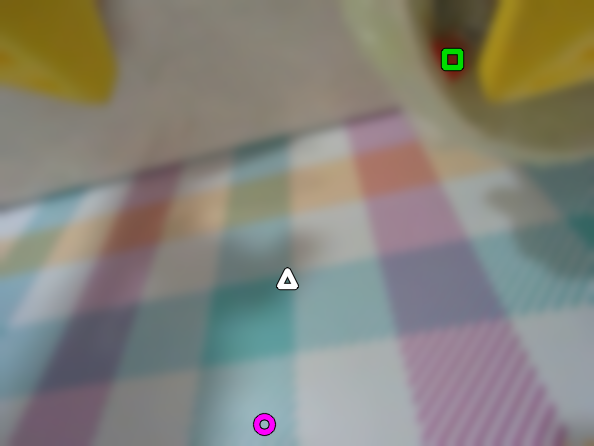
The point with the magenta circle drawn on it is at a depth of 27.6 centimeters.
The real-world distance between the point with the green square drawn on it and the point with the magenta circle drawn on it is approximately 29.6 centimeters.
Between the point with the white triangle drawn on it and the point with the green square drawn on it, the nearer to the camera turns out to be the point with the green square drawn on it.
